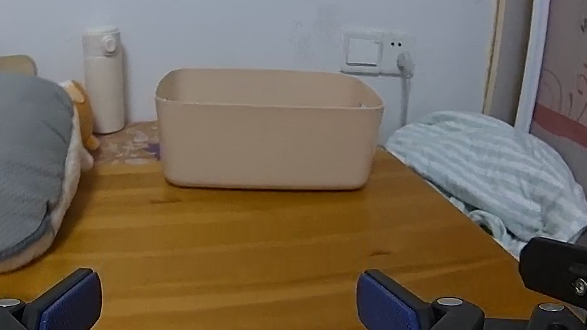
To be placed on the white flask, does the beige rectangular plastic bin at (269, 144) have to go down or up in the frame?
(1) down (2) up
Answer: (2)
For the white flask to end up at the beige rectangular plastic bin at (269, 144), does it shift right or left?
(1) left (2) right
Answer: (2)
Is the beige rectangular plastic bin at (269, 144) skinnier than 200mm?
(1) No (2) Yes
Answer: (1)
